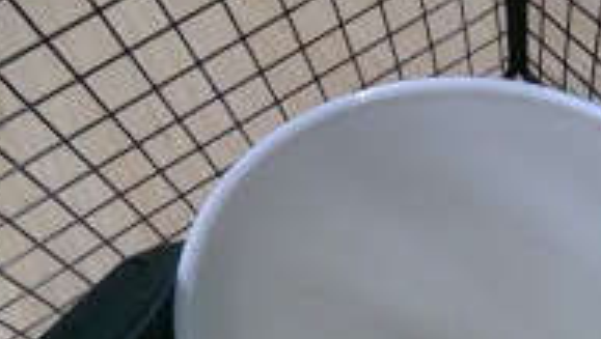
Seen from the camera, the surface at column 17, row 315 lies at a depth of 25.1 cm.
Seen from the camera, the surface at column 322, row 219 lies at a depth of 9.8 cm.
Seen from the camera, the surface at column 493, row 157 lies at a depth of 9.6 cm.
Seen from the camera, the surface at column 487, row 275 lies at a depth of 11.0 cm.
